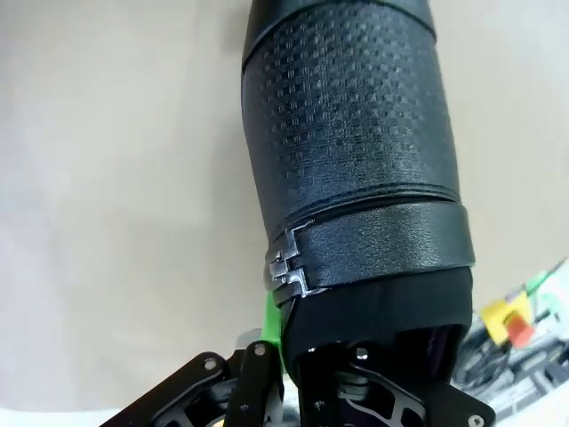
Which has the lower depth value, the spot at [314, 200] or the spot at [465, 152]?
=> the spot at [314, 200]
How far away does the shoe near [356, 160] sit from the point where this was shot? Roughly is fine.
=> 10cm
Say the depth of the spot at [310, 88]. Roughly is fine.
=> 10cm
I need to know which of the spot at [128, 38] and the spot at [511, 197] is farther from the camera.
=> the spot at [511, 197]
